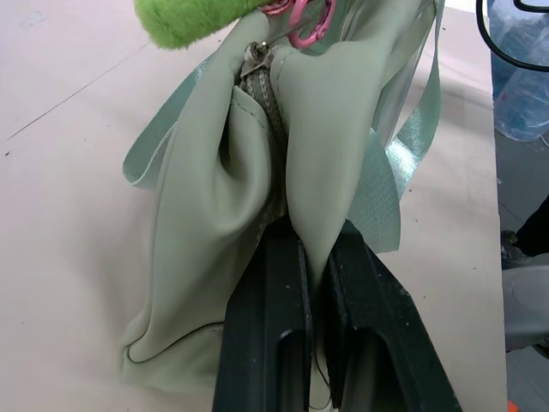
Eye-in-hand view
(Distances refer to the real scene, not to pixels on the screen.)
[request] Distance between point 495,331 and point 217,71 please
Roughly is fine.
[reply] ~214 millimetres
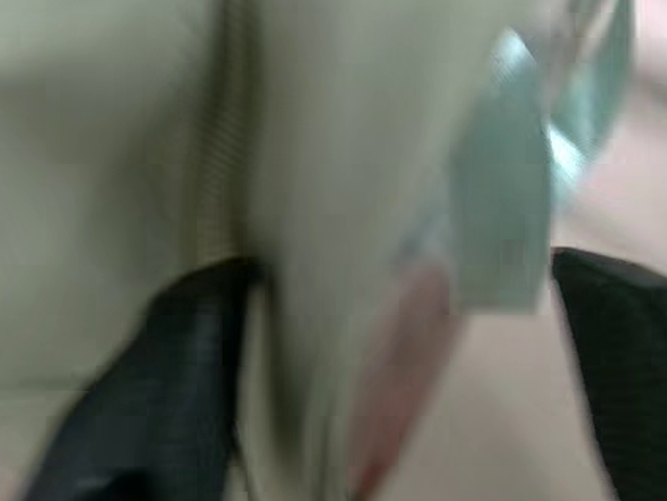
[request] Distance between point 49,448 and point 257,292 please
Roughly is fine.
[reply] ~36 millimetres
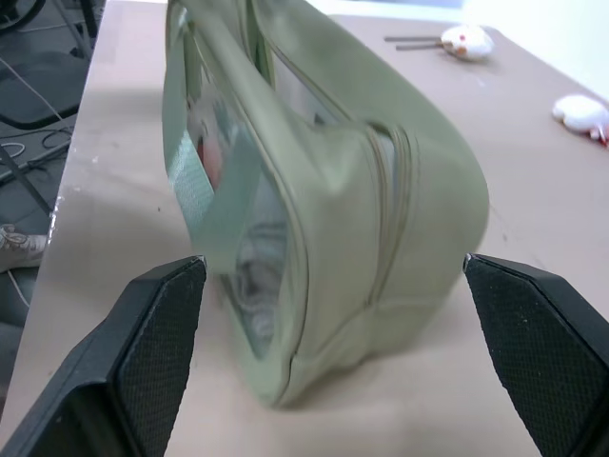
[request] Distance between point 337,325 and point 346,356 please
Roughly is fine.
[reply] ~42 millimetres
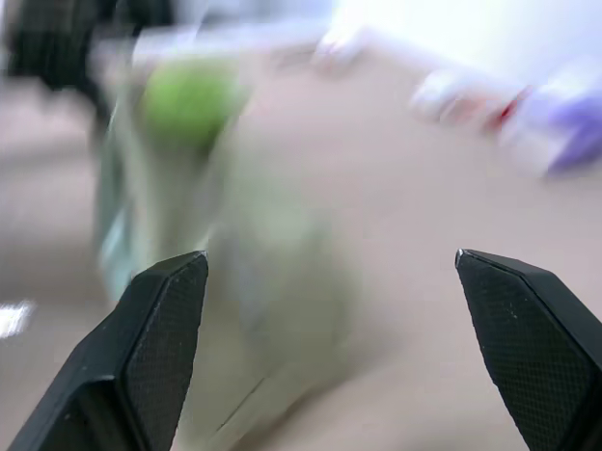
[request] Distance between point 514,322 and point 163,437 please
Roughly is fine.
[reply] ~71 millimetres
